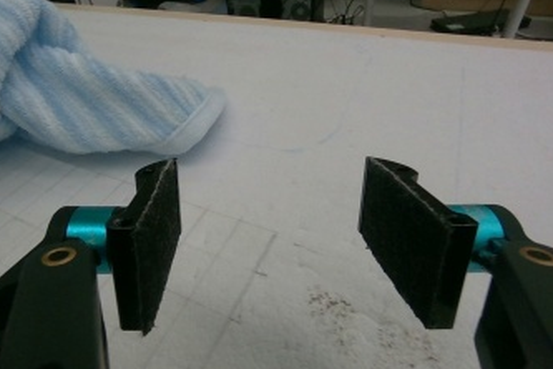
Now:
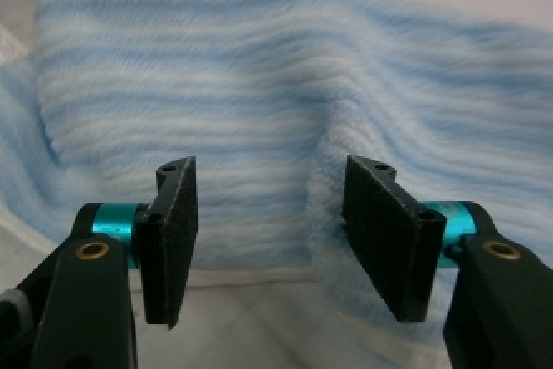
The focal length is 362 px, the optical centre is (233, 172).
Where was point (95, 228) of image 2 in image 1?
on the gripper
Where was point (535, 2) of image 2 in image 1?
[202, 49]
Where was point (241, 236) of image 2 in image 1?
out of view
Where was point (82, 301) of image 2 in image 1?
on the gripper
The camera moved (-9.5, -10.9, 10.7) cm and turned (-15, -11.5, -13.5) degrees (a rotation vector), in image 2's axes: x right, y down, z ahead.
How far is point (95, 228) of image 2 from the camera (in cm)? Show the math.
In image 1: it moves with the camera, so can't triangulate
Estimated depth ≈ 7.8 cm
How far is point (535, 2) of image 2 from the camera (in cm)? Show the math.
In image 1: (202, 49)
Lens distortion: small
Without the rotation = (202, 49) rotated by (15, 11.5, 13.5) degrees = (322, -67)
Shift in x = 322 - 535 = -213 px
Pixels from centre = 322 - 233 = 89 px
Depth = (focal length × move right - pixels from centre × move ahead) / shift = (362 × (-9.5) - 89 × 10.7) / (-213) = (-3439 - 952.3) / (-213) = -4391.3 / (-213) = 20.6 cm
